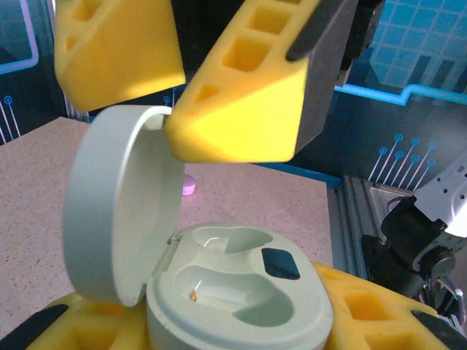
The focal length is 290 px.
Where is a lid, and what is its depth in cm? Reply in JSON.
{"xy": [111, 179], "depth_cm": 4.3}
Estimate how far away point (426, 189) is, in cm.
35.3
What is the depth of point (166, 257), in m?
0.067
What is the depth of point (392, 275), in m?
0.407
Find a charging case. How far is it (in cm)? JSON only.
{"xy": [224, 286], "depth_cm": 6.2}
